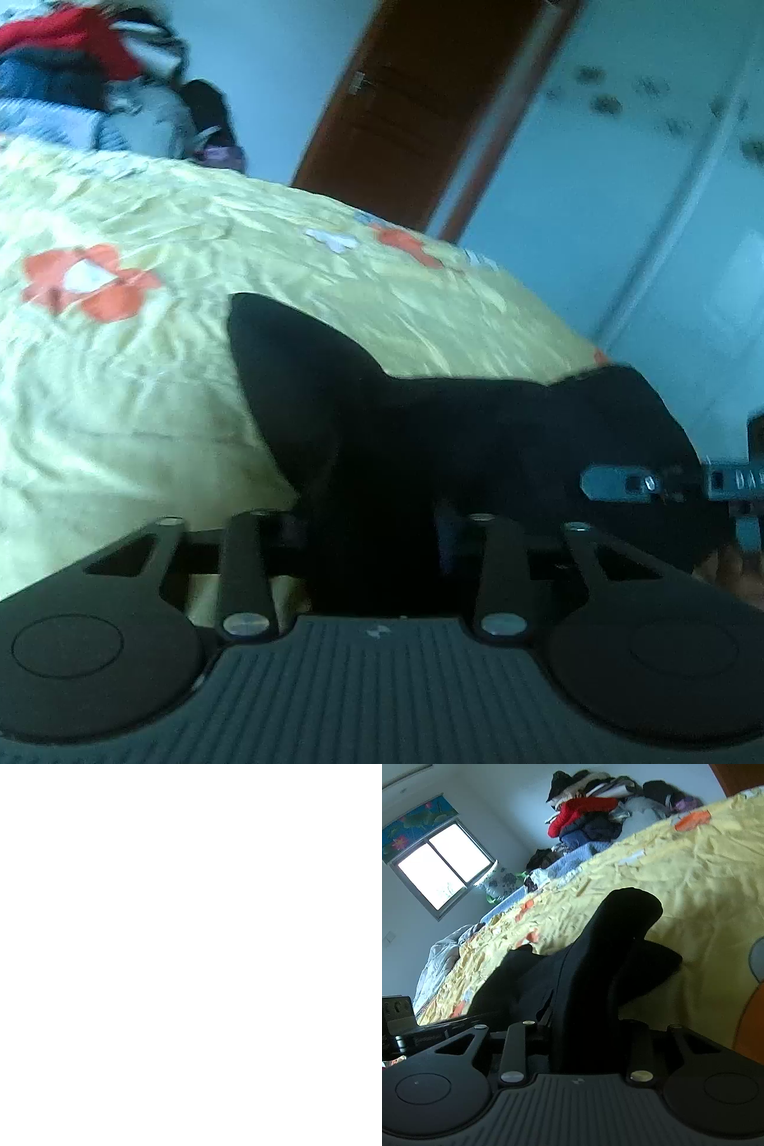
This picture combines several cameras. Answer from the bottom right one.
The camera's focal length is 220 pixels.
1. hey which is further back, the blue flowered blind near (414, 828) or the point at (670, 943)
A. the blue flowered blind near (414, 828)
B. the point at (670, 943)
A
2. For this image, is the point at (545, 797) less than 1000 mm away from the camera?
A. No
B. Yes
A
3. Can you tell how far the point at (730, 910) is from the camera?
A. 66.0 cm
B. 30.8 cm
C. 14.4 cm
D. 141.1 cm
C
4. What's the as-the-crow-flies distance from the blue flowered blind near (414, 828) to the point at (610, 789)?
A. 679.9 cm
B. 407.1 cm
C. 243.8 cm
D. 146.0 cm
C
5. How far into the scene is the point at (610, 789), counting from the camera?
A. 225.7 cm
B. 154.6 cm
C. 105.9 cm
B
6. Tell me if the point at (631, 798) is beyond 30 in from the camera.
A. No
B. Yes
B
